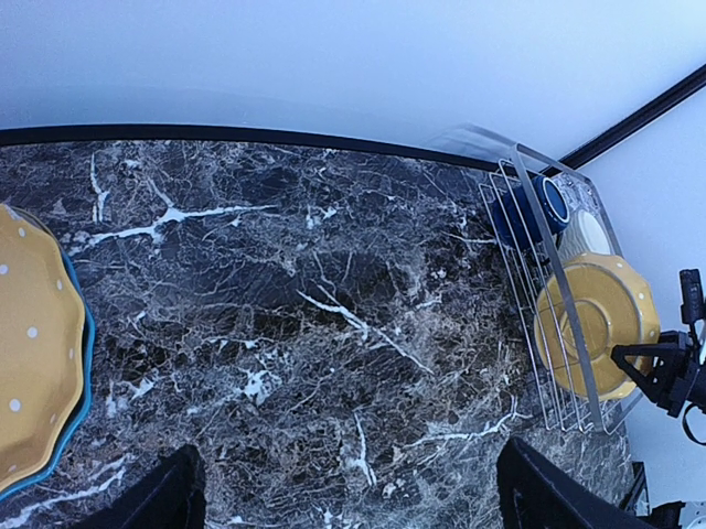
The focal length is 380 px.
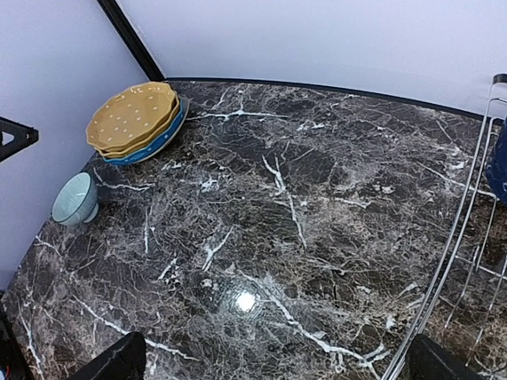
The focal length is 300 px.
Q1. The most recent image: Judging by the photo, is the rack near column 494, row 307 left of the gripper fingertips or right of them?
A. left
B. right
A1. B. right

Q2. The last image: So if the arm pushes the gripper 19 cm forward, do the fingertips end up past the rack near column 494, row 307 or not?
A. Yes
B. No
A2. A. Yes

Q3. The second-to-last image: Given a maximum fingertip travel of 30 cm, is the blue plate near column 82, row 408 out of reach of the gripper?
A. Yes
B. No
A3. B. No

